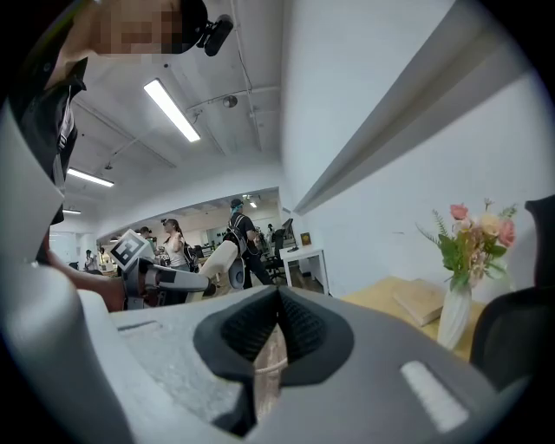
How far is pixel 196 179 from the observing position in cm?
309.3

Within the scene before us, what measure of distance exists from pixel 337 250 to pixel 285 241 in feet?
5.971

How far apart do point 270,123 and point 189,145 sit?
6.689 feet

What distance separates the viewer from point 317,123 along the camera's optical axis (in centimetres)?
83.6

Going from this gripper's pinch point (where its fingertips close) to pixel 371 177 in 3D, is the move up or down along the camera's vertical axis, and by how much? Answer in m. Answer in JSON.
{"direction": "up", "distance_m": 0.312}

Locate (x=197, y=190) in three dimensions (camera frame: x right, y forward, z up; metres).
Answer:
(-2.116, 3.064, 0.794)

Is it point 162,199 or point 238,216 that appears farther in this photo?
point 162,199

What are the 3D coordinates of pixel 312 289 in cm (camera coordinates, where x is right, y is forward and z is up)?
(60.2, 211.7, -120.6)

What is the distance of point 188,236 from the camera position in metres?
4.749

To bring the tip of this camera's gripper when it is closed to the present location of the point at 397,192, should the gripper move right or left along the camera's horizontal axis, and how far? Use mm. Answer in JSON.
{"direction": "right", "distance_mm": 592}

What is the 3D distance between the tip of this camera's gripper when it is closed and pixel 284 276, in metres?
3.210

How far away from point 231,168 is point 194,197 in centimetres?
120.9

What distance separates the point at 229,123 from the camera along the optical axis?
2.253 m

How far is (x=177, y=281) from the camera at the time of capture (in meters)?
0.153

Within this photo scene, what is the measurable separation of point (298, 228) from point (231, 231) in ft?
5.724

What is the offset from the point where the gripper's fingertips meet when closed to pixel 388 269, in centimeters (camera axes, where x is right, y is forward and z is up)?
(66.3, 51.0, -23.5)

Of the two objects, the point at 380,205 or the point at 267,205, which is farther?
the point at 267,205

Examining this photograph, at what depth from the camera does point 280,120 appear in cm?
215.3

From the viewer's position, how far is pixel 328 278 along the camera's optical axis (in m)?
1.729

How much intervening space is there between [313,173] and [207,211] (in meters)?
4.816

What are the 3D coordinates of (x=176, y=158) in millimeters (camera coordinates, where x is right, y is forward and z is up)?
(-2787, 2858, 1712)

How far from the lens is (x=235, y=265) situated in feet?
6.097

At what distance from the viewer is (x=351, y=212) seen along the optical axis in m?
0.961

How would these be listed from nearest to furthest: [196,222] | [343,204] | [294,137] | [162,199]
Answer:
[343,204], [294,137], [162,199], [196,222]

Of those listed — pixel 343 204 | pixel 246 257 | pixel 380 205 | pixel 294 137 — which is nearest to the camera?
pixel 380 205

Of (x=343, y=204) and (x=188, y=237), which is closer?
(x=343, y=204)

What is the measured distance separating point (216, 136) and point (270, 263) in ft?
10.007
